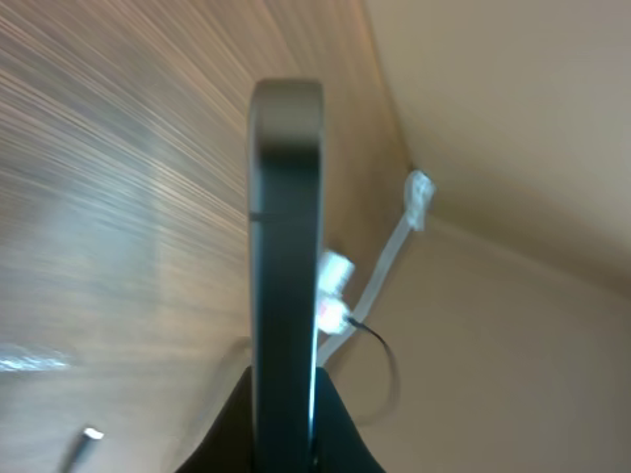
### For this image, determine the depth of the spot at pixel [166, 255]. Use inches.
12.9in

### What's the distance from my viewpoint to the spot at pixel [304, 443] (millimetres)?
64mm

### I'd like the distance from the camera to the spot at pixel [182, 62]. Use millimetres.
265mm

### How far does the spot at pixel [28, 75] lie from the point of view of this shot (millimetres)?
193mm

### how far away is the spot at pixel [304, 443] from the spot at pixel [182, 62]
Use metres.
0.260m

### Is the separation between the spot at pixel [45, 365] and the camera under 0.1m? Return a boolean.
False

